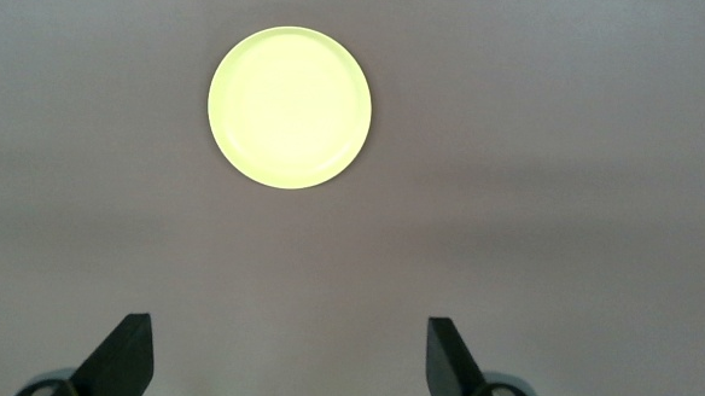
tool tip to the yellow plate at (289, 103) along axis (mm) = 392
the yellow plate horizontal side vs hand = left
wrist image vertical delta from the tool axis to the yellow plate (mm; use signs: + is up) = 80
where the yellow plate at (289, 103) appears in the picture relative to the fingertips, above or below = above
